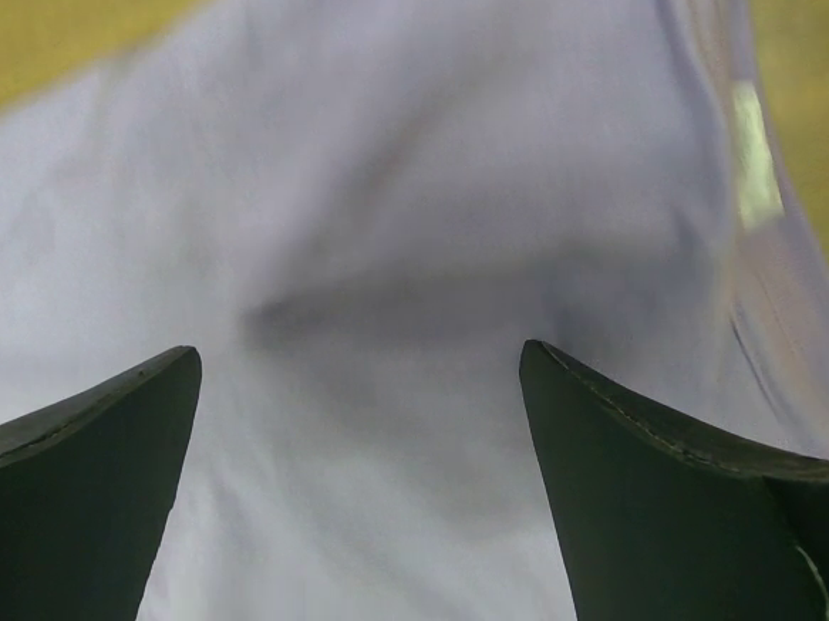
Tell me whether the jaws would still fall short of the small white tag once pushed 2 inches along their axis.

no

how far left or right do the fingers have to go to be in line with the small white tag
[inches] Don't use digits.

right: four inches

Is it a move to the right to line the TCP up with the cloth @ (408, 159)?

yes

